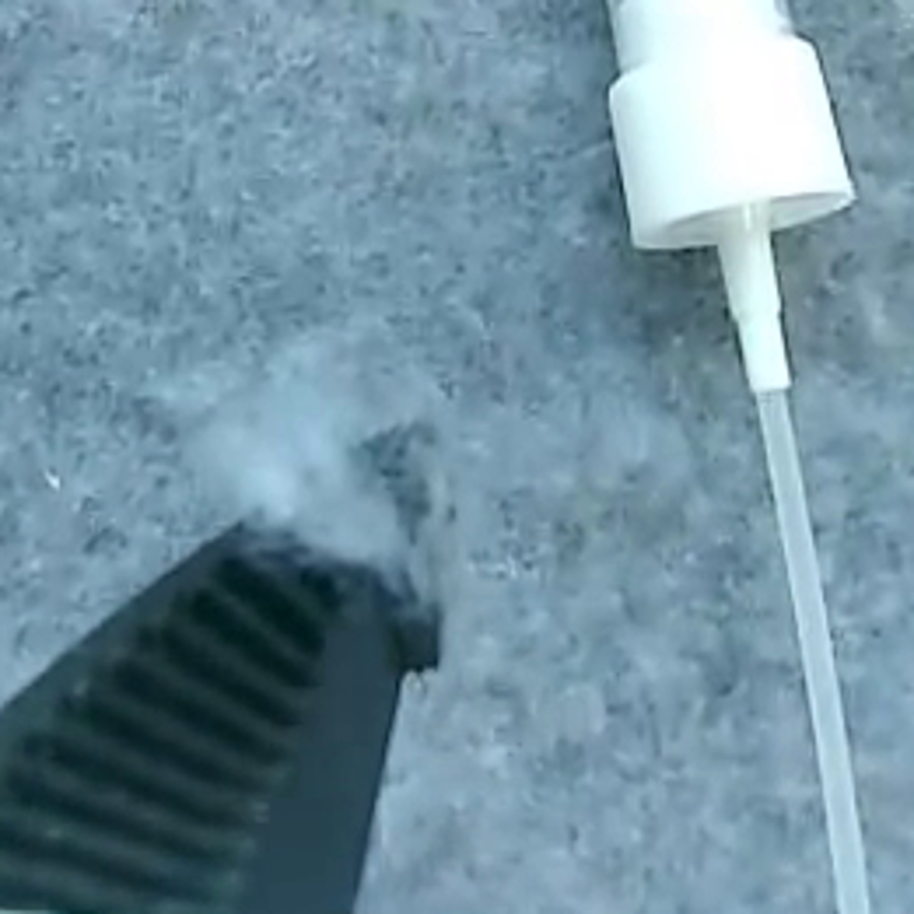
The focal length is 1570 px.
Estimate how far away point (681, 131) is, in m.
0.158
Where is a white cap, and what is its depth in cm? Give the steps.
Position in the image: (730, 152)
Edge pixels: (613, 135), (819, 80)
Size in the image = √((819 − 613)² + (135 − 80)²) = 213 px
Physical size ≈ 2.2 cm
Distance = focal length × physical size ÷ size in the image = 1570 × 2.2 ÷ 213 = 16.2 cm
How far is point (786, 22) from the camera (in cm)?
17.6
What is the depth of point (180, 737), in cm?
9.7
